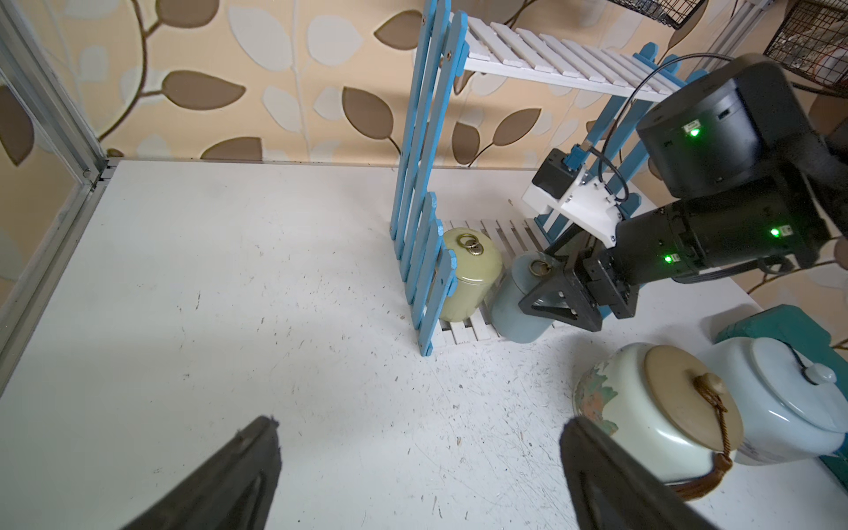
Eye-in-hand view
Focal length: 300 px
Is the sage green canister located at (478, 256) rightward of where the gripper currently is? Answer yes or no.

yes

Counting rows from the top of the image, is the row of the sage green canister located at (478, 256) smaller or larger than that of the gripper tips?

smaller

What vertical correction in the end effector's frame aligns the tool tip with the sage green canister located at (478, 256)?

down 55 mm

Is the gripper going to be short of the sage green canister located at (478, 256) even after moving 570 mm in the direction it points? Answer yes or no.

no

